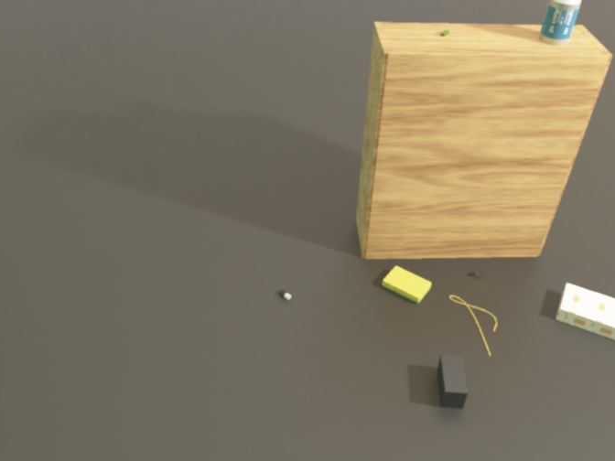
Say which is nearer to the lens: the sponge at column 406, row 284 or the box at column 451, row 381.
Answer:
The box
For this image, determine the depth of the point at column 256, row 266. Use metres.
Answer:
1.65 m
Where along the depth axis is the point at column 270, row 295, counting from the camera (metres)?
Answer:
1.56 m
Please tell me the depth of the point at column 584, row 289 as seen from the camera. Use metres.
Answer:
1.54 m
